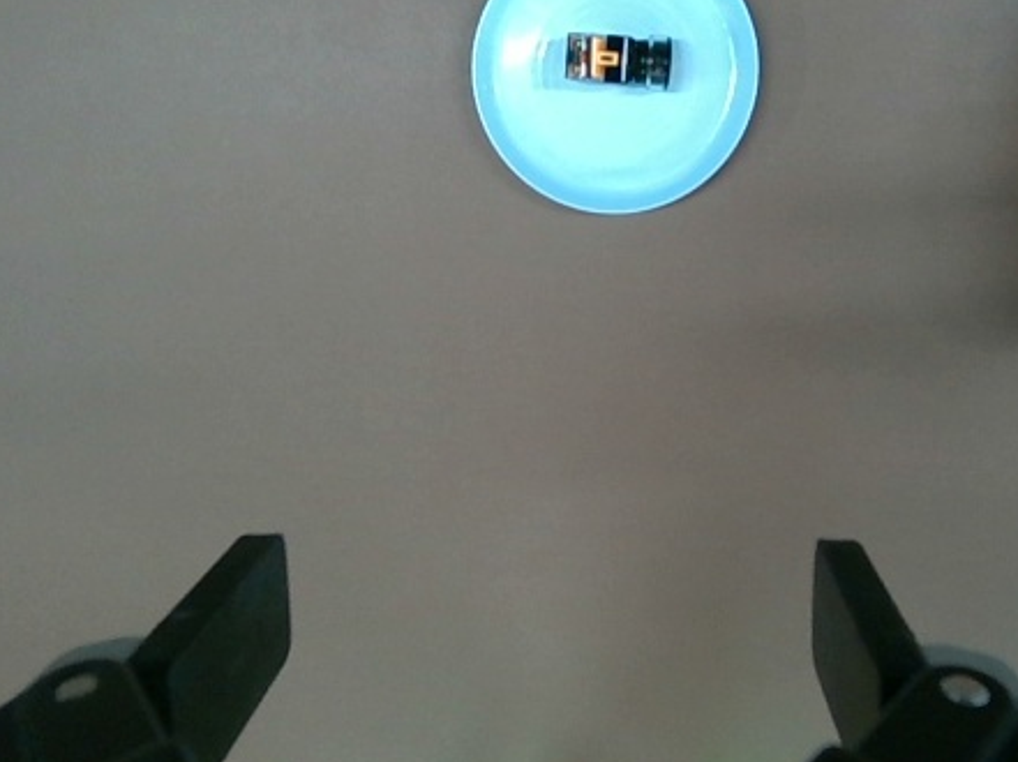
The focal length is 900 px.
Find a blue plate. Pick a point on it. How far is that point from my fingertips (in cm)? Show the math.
Where the fingertips would meet: at (551, 588), depth ≈ 16.4 cm
Blue plate: at (596, 146), depth ≈ 59.7 cm
Forward = object depth − fingertip depth = 59.7 − 16.4 = 43.3 cm
Right of the fingertips ≈ 0.3 cm
Down from the fingertips ≈ -13.1 cm
Straight-line distance = √(forward² + right² + down²) = √(43.3² + 0.3² + (-13.1)²) = 45.2 cm
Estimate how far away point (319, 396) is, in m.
0.642
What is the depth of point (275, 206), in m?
0.620
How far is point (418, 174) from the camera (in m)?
0.612
